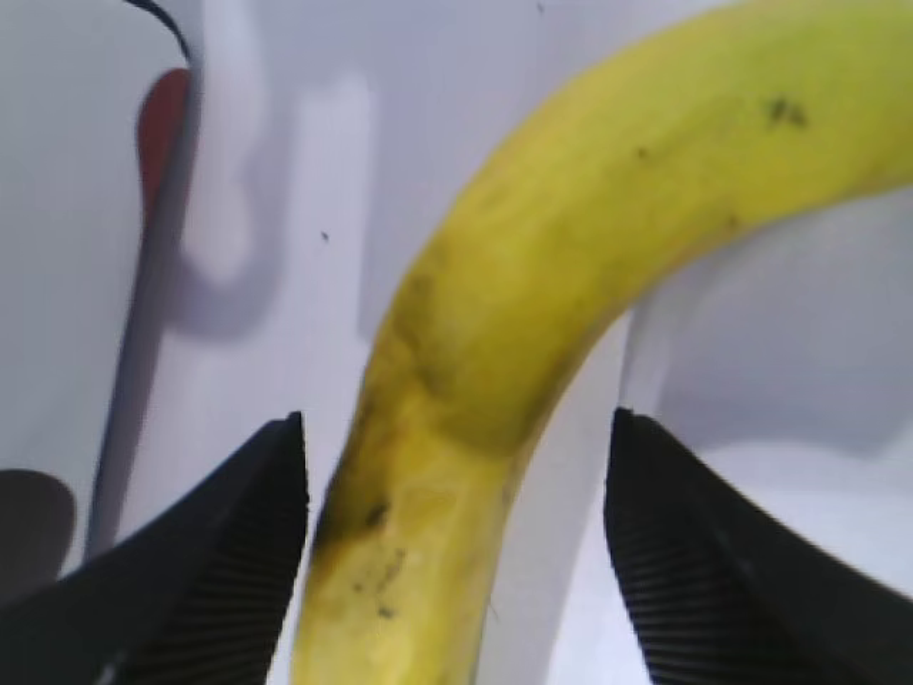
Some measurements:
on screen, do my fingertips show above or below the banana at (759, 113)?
below
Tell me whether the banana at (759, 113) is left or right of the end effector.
right
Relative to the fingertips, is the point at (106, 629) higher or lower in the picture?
lower
